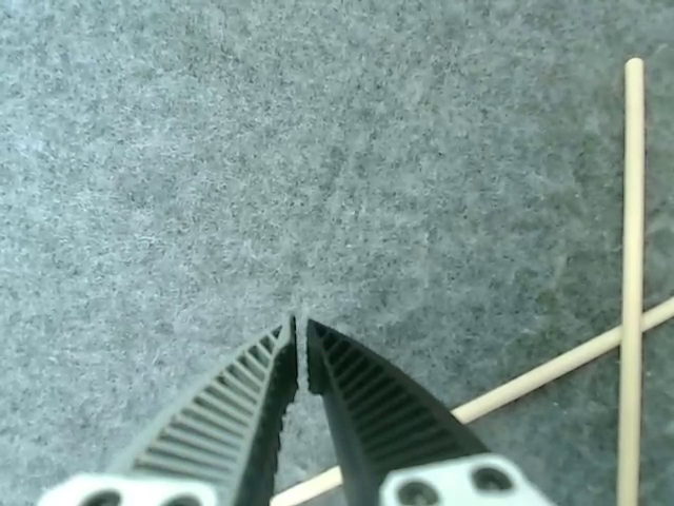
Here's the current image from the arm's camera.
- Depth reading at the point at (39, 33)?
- The camera is 0.178 m from the point at (39, 33).
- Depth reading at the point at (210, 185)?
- The camera is 0.173 m from the point at (210, 185).
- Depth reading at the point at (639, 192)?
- The camera is 0.164 m from the point at (639, 192).
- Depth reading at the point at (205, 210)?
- The camera is 0.172 m from the point at (205, 210).
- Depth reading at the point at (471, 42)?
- The camera is 0.173 m from the point at (471, 42).
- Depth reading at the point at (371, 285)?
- The camera is 0.169 m from the point at (371, 285).
